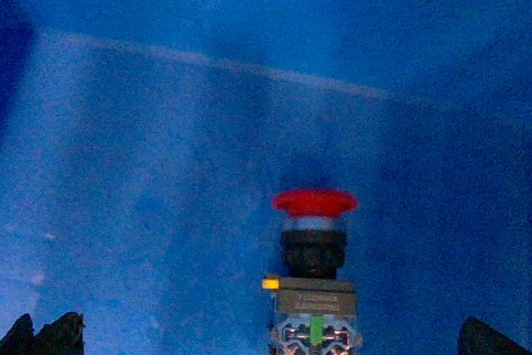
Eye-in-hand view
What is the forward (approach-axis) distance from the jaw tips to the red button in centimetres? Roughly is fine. 12 centimeters.
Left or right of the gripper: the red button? Looks like right.
